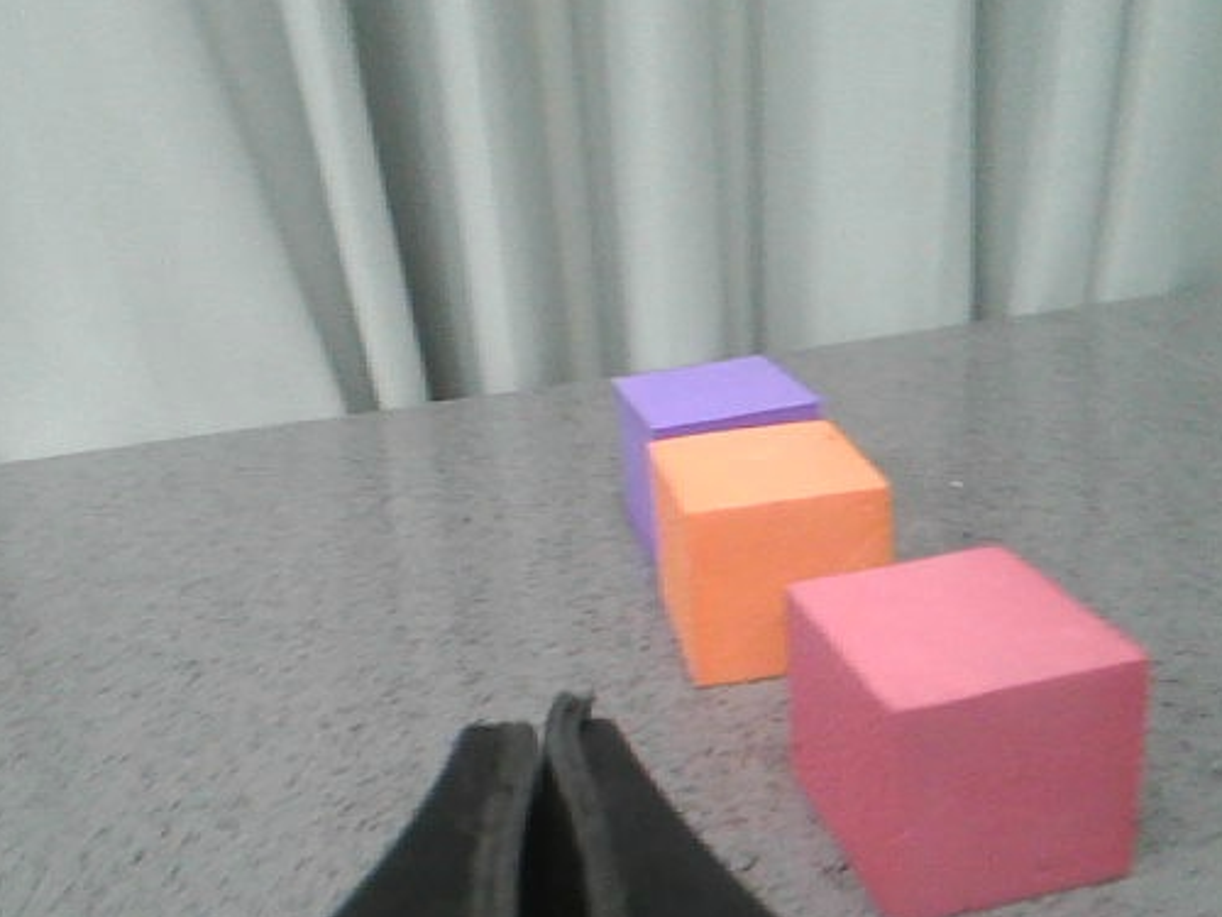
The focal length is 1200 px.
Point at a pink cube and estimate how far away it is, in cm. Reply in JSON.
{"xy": [969, 710], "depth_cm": 24.7}
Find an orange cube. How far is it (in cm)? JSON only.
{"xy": [763, 504], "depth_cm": 34.3}
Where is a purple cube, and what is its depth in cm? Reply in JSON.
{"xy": [741, 392], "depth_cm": 43.3}
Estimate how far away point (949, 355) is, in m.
0.617
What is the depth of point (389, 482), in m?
0.547
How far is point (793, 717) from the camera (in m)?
0.311
